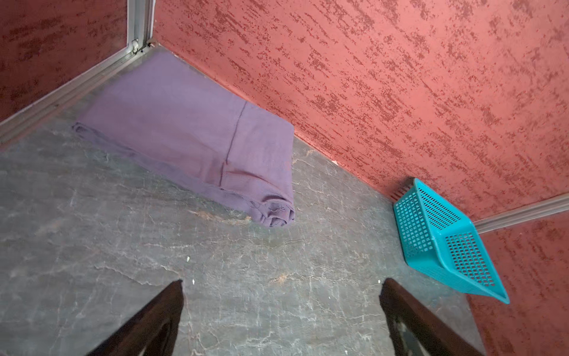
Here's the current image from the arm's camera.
how far to the cloth seen at (163, 117) from the fingertips
Answer in mm.
337 mm.

